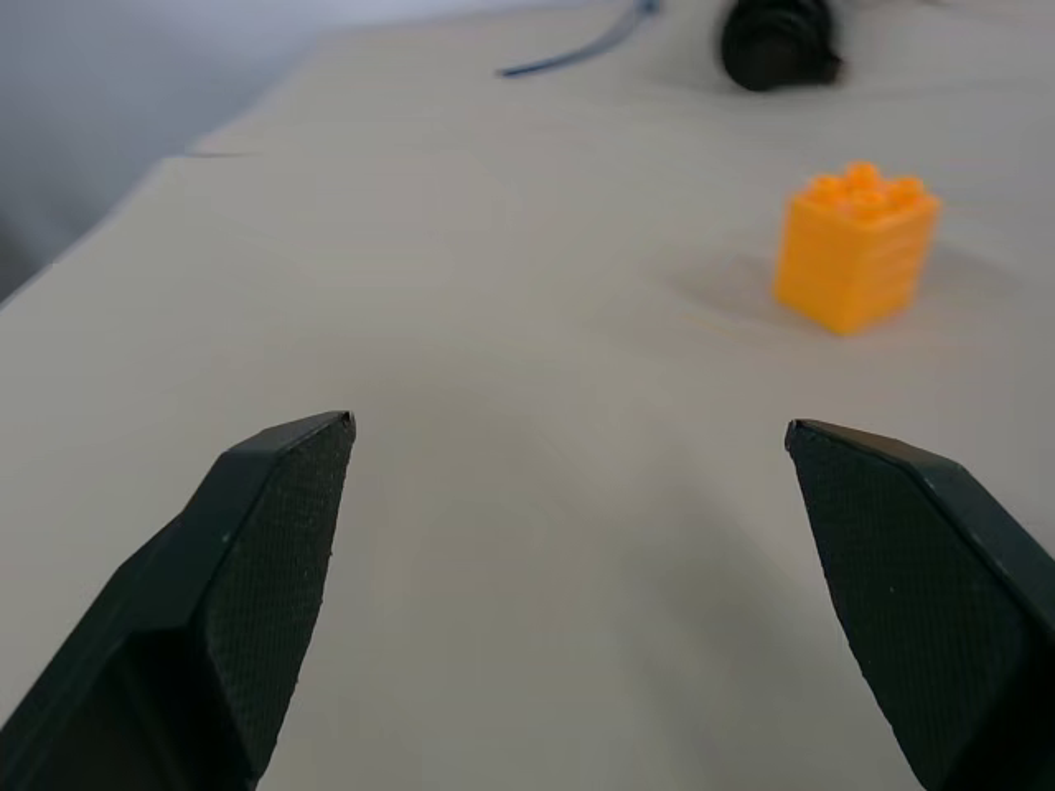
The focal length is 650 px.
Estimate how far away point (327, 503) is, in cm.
8.9
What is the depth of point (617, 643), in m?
0.119
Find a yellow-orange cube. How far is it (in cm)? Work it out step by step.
Position in the image: (853, 246)
Edges: (825, 328), (877, 168)
Size in the image = sqrt((877 - 825)^2 + (328 - 168)^2) = 168 px
True size ≈ 5.2 cm
Distance = focal length * true size / size in the image = 650 * 5.2 / 168 = 20.1 cm
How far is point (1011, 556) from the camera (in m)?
0.062
